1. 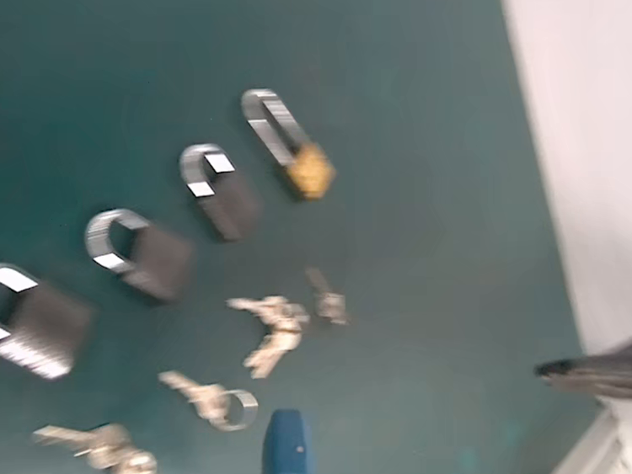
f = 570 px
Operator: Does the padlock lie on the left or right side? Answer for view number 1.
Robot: Left.
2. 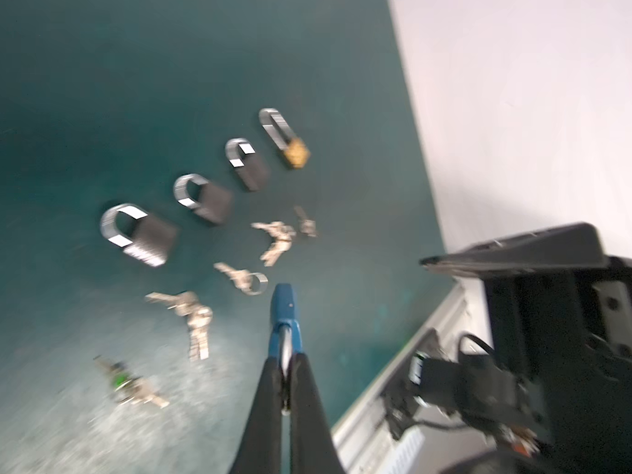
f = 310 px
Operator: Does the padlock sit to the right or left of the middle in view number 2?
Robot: Left.
